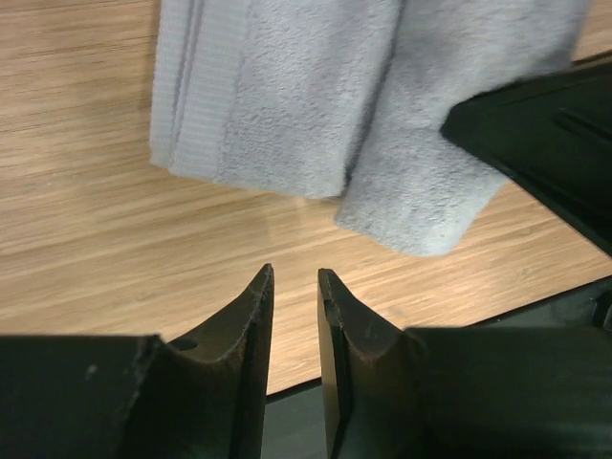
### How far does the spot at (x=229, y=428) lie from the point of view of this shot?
6.0 cm.

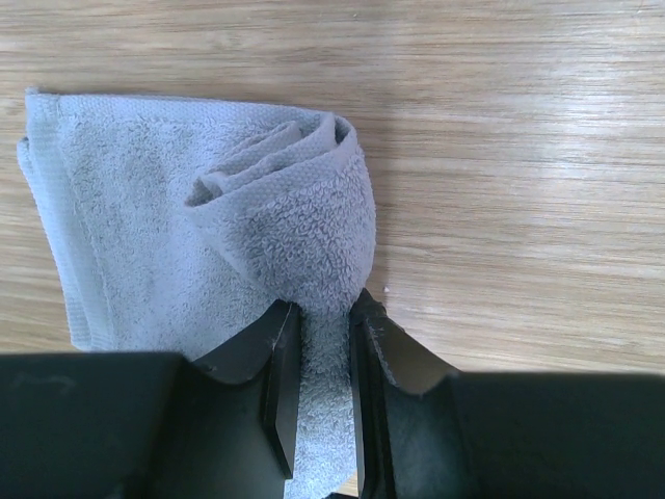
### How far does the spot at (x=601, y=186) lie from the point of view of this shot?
12.9 cm.

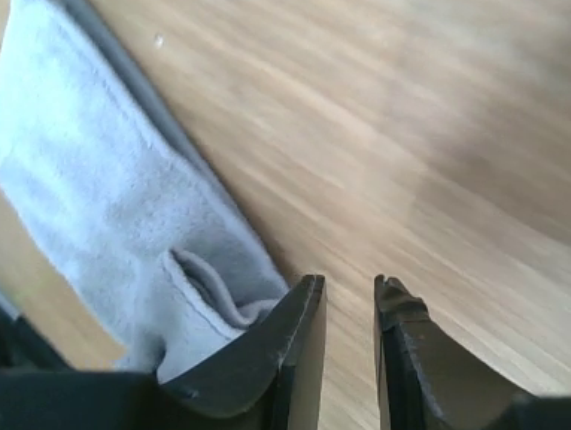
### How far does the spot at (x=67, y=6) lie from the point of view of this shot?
26.4 cm.

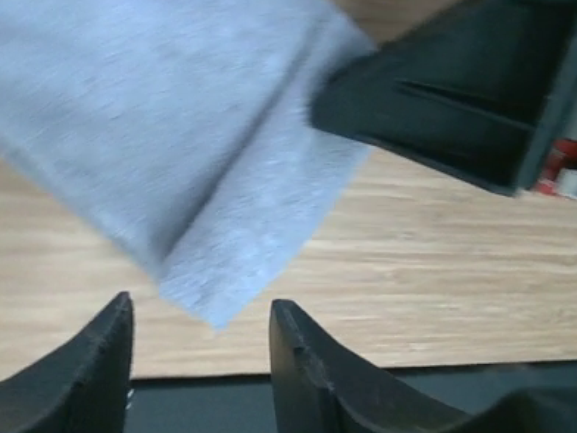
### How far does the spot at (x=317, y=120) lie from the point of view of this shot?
22.7 cm.

